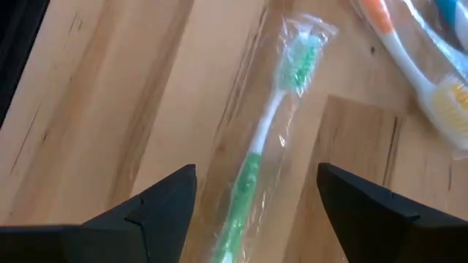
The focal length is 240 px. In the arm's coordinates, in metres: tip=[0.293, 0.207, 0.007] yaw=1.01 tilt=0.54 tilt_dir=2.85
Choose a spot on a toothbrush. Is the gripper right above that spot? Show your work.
Toothbrush: pixel (301, 54)
Going straight down, the gripper lands at: (263, 171)
Gap right in the image ≈ 0.021 m
Gap up in the image ≈ 0.062 m
Image right, in the arm's axes = (cos(yaw), sin(yaw)) = (cos(1.01), sin(1.01)) = (0.532, 0.847)
Image up, in the arm's axes = (-sin(yaw), cos(yaw)) = (-0.847, 0.532)
Move = gap right · image right + gap up · image up = 0.021 · (0.532, 0.847) + 0.062 · (-0.847, 0.532) = (-0.041, 0.051) m
Target = tip + move = (0.293, 0.207) + (-0.041, 0.051) = (0.252, 0.258) m
Distance to move = √((-0.041)² + 0.051²) = 0.065 m
Lined up (within 0.02 m)? 0.065 ≥ 0.02, so no
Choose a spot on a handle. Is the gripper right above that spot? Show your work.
Handle: pixel (243, 194)
Going straight down, the gripper lands at: (263, 171)
Gap right in the image ≈ -0.010 m
Gap up in the image ≈ -0.011 m
Image right, in the arm's axes = (cos(yaw), sin(yaw)) = (cos(1.01), sin(1.01)) = (0.532, 0.847)
Image up, in the arm's axes = (-sin(yaw), cos(yaw)) = (-0.847, 0.532)
Move = gap right · image right + gap up · image up = -0.010 · (0.532, 0.847) + (-0.011) · (-0.847, 0.532) = (0.004, -0.014) m
Target = tip + move = (0.293, 0.207) + (0.004, -0.014) = (0.297, 0.193) m
Distance to move = √(0.004² + (-0.014)²) = 0.015 m
Lined up (within 0.02 m)? 0.015 < 0.02, so yes
